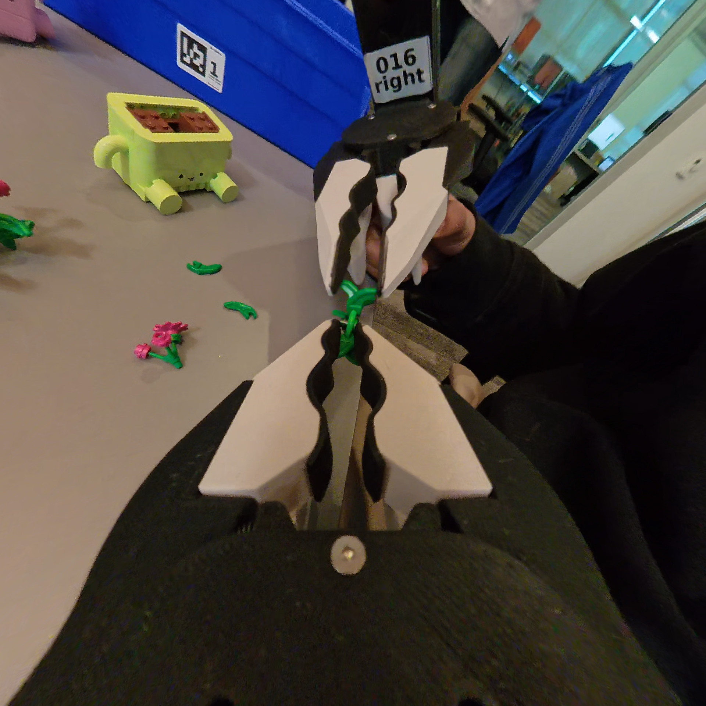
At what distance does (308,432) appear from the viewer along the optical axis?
78 millimetres

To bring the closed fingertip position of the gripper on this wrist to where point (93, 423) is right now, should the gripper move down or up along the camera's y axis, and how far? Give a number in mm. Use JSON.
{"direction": "down", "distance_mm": 43}

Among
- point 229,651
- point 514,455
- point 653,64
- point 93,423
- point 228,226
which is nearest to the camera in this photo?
point 229,651

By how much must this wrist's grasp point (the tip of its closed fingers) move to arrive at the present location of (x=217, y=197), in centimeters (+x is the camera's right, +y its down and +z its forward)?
(-10.4, -10.4, 7.4)

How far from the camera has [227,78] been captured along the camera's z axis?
10.63 inches

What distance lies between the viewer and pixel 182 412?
137 millimetres

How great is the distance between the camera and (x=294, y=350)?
0.110 metres

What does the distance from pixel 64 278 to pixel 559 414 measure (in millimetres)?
295

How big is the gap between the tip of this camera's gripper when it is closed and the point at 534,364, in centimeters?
25.9

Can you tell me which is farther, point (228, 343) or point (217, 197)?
point (217, 197)

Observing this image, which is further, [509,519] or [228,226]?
[228,226]

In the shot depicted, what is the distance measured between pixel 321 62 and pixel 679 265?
31.4cm

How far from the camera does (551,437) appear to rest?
19.2cm

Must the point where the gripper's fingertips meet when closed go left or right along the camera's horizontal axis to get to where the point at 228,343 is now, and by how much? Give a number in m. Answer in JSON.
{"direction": "left", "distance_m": 0.070}

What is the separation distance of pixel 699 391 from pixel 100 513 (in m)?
0.282

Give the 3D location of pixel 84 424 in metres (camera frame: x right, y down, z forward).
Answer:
(-0.107, 0.029, 0.118)

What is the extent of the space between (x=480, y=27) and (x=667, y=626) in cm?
151.3

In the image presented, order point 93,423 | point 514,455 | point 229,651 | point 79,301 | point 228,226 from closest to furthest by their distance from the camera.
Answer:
point 229,651 → point 514,455 → point 93,423 → point 79,301 → point 228,226

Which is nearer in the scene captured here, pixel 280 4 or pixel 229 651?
pixel 229 651

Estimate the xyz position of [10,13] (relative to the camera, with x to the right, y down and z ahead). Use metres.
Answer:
(-0.230, -0.228, 0.199)

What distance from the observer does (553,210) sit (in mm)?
4449

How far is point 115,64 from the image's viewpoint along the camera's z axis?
25.5cm

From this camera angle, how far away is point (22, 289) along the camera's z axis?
0.133 meters

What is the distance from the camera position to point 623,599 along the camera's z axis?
0.129m

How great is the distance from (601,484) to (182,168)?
1.026 ft

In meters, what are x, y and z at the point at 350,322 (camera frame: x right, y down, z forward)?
(-0.001, -0.014, 0.138)

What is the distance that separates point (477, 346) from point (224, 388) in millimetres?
262
